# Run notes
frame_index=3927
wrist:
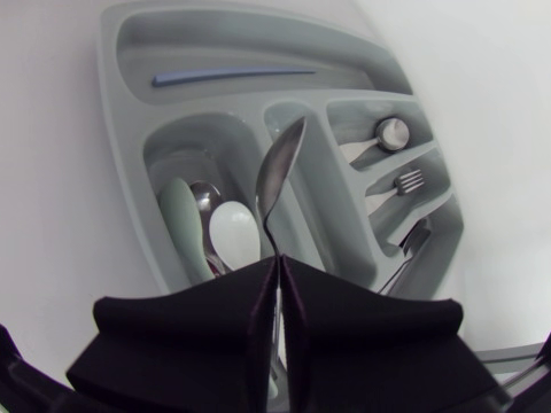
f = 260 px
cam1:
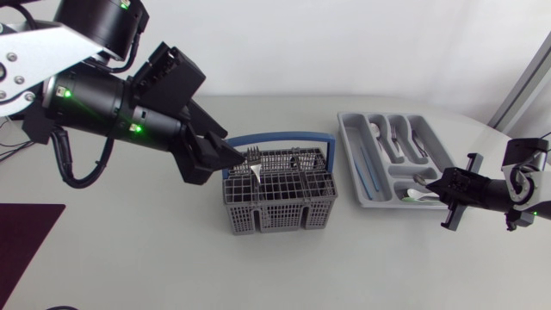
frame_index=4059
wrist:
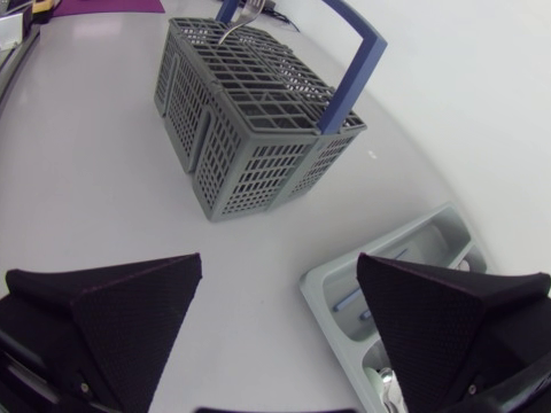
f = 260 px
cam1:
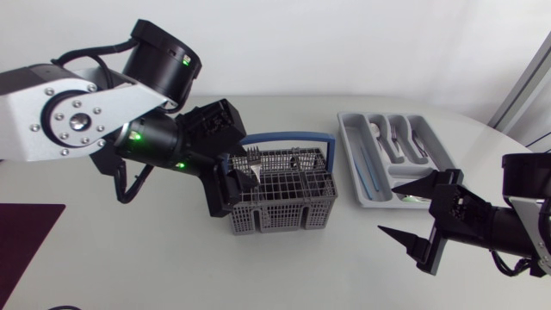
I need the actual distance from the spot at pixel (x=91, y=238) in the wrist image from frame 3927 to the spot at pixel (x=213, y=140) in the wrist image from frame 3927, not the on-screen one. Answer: Roughly 3.3 inches in a straight line.
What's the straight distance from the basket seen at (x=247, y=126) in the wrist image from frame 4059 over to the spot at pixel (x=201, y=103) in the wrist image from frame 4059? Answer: Just about 2.7 inches.
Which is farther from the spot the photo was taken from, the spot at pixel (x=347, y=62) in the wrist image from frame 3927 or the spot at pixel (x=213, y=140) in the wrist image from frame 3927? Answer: The more distant is the spot at pixel (x=347, y=62) in the wrist image from frame 3927.
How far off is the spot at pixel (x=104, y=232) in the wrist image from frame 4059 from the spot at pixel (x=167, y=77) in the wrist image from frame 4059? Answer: roughly 7.4 inches
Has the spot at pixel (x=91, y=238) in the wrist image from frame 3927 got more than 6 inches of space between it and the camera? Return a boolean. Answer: False
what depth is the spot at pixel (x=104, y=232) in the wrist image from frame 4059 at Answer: Roughly 7.7 inches.
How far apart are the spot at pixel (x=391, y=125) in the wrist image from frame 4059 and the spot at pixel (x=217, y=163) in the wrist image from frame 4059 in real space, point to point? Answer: It's about 23.7 inches.
